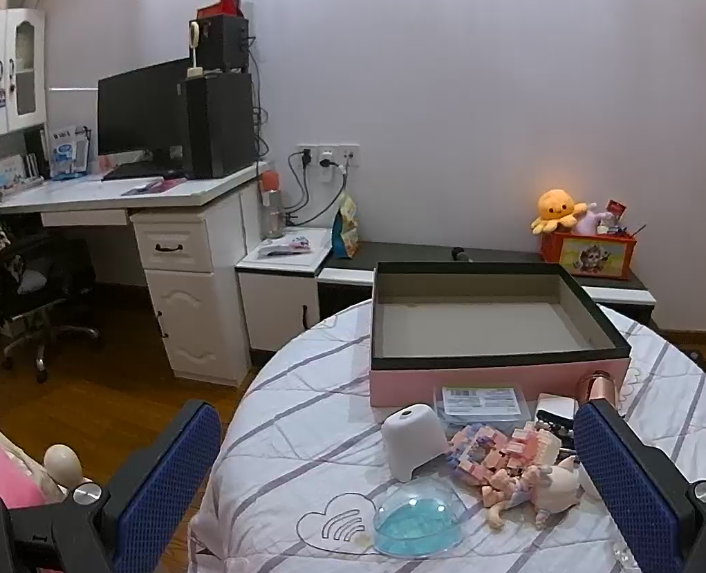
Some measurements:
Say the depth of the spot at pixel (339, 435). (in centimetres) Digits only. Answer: 38.3
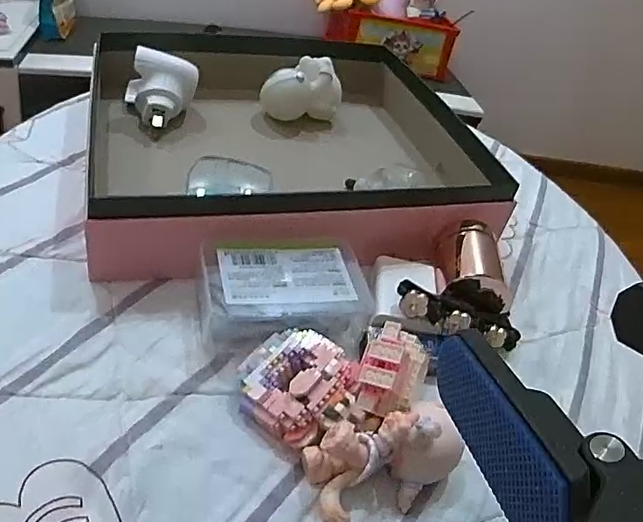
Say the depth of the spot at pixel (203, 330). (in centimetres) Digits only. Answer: 27.6
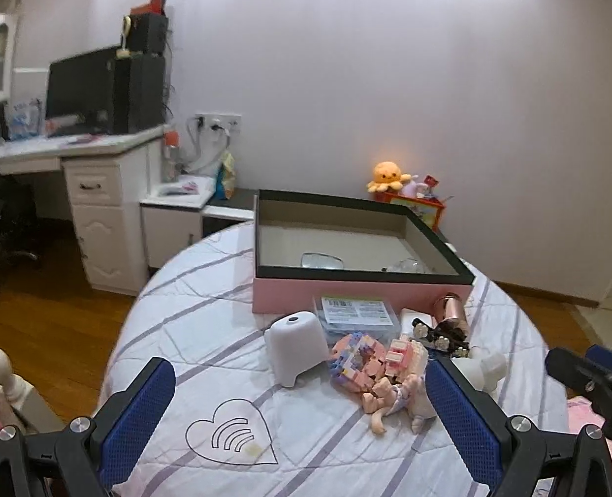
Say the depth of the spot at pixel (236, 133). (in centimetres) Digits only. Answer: 144.4
